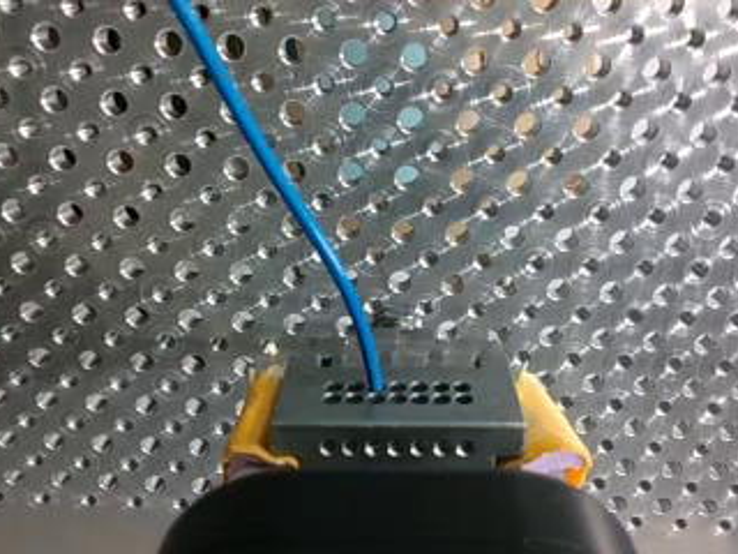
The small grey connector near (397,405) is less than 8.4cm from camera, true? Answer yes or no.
no
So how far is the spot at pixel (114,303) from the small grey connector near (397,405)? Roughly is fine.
approx 19cm
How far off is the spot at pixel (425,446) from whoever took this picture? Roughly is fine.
I'd estimate 11cm.
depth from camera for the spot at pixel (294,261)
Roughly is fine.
The camera is 26cm from the spot at pixel (294,261).
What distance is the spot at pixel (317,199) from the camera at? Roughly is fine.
Approximately 25cm.
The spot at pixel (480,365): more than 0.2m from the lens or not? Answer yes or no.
no
